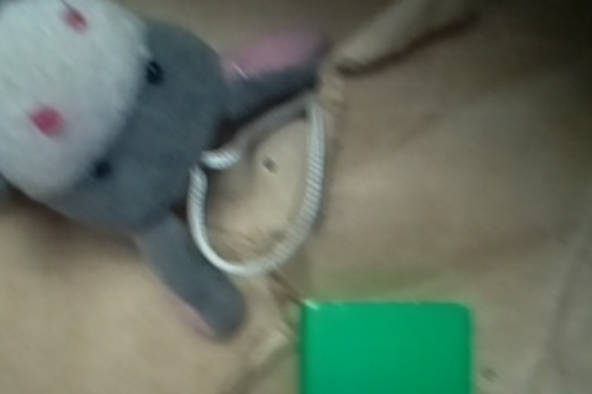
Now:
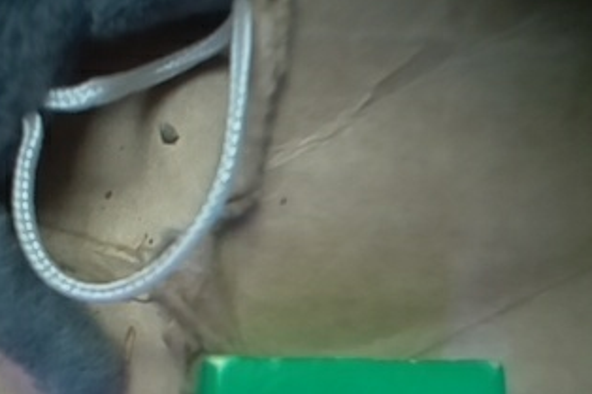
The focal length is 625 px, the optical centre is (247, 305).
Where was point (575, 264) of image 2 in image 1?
[519, 245]
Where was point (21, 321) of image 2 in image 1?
[194, 284]
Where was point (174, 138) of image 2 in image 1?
[274, 168]
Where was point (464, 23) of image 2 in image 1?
[453, 94]
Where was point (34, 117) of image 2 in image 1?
[196, 169]
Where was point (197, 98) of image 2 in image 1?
[286, 139]
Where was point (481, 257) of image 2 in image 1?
[459, 241]
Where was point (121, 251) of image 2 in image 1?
[244, 239]
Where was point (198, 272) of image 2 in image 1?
[289, 253]
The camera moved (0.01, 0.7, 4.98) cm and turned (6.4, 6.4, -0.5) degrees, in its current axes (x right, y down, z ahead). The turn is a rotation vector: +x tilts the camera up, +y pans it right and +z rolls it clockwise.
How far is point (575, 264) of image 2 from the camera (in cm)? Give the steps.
Same point in image 1: (519, 245)
Lens distortion: too large to triangulate
Depth by eye ≈ 6.9 cm
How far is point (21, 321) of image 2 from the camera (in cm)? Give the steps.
Same point in image 1: (194, 284)
Lens distortion: small
Without the rotation = (194, 284) rotated by (-6.4, -6.4, 0.5) degrees = (122, 353)
Parallax in x = 122 - 21 = 101 px
Pixels from centre = 122 - 247 = -125 px
Depth = (focal length × move right - pixels from centre × move ahead) / parallax = (625 × 0.01 - (-125) × 4.98) / 101 = (6.25 - (-622.5)) / 101 = 628.75 / 101 = 6.2 cm
